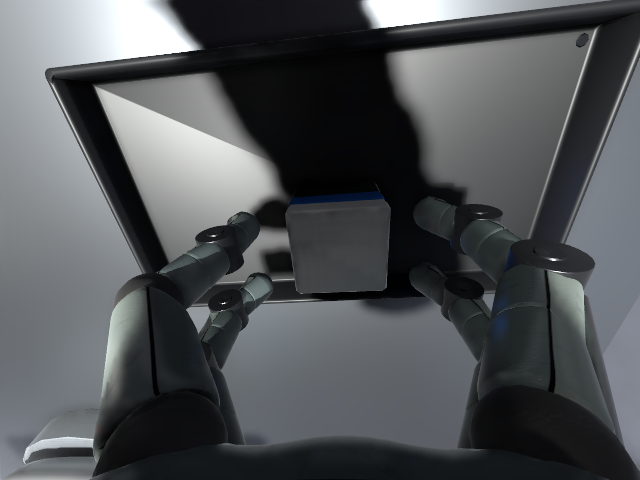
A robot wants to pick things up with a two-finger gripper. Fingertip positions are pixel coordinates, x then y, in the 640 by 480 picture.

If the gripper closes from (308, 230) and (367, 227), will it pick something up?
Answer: No

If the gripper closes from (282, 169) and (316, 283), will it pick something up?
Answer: Yes

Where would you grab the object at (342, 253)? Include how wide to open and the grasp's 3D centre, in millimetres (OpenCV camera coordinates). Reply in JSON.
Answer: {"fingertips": [[278, 232], [398, 225]], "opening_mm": 73, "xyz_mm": [11, -7, 156]}

